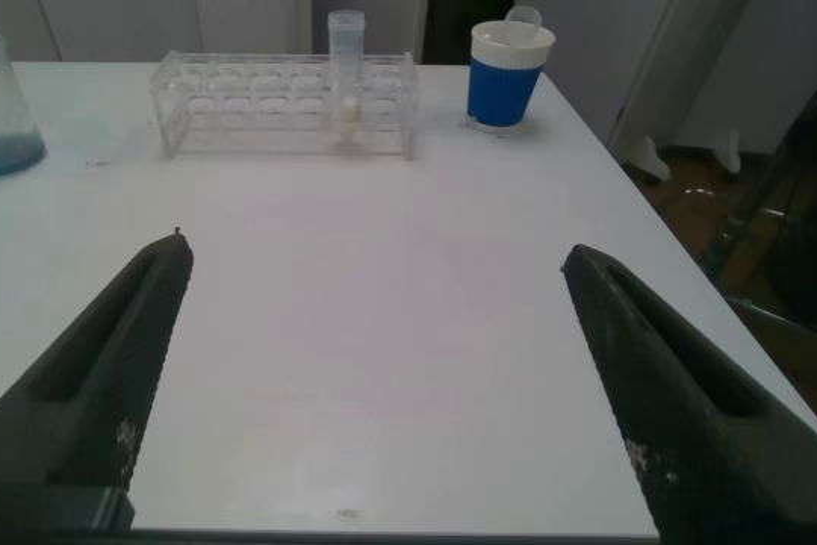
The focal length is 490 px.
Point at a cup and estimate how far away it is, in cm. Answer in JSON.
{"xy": [507, 65], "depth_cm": 46.0}
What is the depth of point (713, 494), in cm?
6.9
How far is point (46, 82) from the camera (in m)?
0.602
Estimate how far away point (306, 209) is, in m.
0.411
